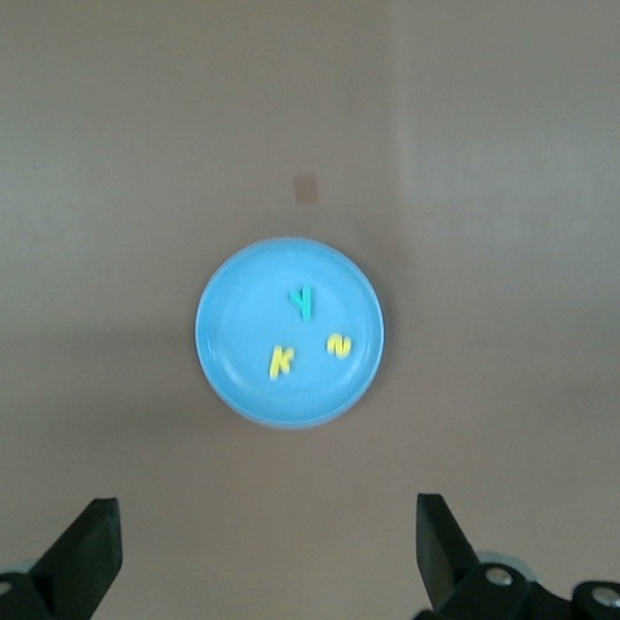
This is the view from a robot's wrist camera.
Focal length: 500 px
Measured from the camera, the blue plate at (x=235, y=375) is 55 centimetres away.
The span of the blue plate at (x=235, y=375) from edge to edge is 20 centimetres.
